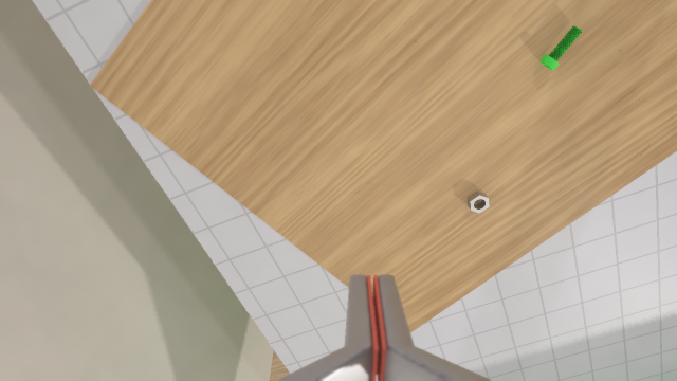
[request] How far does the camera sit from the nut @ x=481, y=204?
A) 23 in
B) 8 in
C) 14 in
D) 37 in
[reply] C
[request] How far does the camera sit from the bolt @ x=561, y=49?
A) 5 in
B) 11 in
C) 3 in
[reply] B
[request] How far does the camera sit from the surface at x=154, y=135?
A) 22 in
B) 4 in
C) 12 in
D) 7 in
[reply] C
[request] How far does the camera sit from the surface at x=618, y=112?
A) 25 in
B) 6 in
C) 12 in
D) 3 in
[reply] C
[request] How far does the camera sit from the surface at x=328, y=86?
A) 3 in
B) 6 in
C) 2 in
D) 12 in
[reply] D
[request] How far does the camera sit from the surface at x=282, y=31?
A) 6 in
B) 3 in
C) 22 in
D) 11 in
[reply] D
